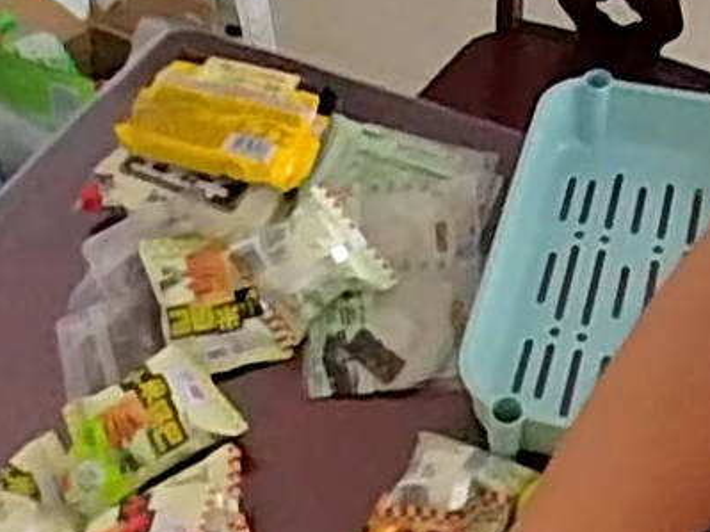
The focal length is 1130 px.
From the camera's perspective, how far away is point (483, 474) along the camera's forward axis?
29.42 inches

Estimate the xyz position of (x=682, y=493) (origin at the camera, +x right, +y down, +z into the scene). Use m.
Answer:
(0.143, 0.099, 0.489)

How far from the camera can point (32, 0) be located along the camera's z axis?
5.274 feet

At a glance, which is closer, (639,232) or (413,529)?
(413,529)

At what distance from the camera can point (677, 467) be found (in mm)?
489

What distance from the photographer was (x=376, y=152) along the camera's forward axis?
0.93 meters

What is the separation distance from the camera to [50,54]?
1512mm

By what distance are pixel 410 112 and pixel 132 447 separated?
38.7cm

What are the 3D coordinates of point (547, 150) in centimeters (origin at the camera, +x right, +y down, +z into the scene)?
(16.1, -9.7, 94.1)

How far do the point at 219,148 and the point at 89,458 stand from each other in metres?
0.27

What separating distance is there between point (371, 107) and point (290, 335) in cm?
23.5

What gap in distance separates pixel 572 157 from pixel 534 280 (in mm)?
127

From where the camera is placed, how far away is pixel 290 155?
914mm

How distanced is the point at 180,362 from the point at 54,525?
155 millimetres

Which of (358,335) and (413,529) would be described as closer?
(413,529)

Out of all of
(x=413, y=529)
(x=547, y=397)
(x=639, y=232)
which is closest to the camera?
(x=413, y=529)

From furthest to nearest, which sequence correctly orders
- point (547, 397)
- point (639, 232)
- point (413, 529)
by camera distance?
1. point (639, 232)
2. point (547, 397)
3. point (413, 529)

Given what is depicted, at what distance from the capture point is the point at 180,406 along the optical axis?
80.8cm

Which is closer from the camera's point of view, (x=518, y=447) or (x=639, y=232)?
(x=518, y=447)

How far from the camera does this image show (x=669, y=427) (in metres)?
0.49

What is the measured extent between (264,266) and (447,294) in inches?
5.66

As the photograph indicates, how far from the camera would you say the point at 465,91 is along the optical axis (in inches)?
58.42

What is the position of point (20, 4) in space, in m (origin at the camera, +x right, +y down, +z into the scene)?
(-0.458, -0.359, 1.570)
